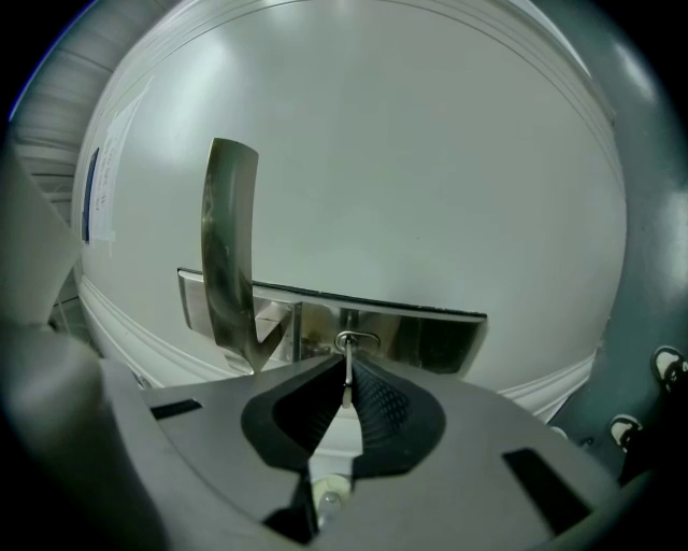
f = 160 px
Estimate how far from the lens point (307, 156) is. 10.9 centimetres.
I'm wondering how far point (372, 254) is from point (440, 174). 8.7 centimetres.
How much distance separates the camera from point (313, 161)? 11.0 centimetres.
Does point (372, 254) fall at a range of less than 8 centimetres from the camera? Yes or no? No.
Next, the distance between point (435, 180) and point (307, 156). 10.3 centimetres.
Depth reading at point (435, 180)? 10.9 centimetres.
